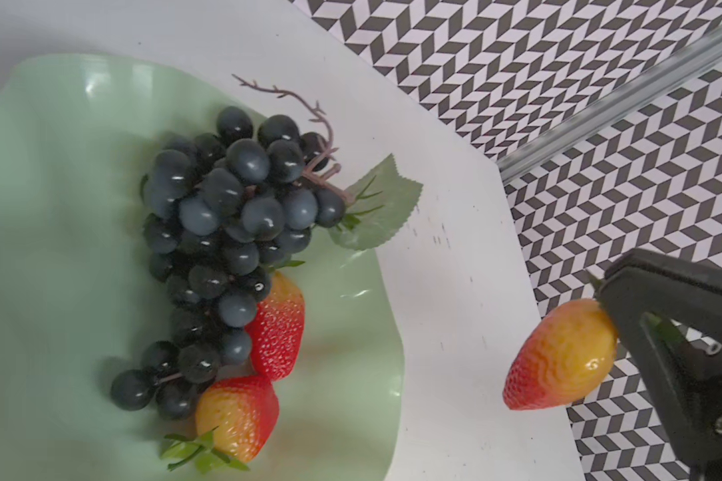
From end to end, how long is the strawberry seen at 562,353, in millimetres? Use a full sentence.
The length of the strawberry seen at 562,353 is about 50 mm.
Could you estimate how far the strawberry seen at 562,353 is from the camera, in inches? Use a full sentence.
The distance from the camera to the strawberry seen at 562,353 is 6.9 in.
